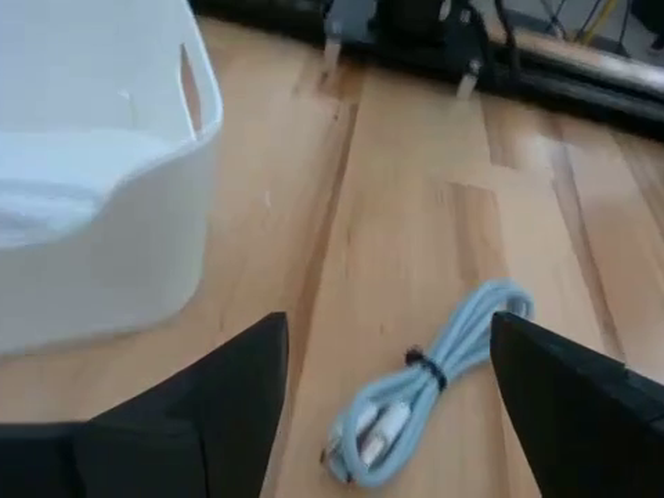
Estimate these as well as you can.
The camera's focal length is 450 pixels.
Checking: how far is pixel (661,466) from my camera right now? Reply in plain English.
Seen from the camera, pixel (661,466) lies at a depth of 54 mm.

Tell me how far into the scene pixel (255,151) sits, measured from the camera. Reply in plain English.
Along the camera's viewing axis, pixel (255,151) is 251 mm out.

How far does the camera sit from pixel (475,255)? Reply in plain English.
In this image, the depth of pixel (475,255) is roughly 224 mm.

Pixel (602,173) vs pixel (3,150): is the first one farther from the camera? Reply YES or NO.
YES

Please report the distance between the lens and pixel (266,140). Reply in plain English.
Pixel (266,140) lies at roughly 260 mm from the camera.

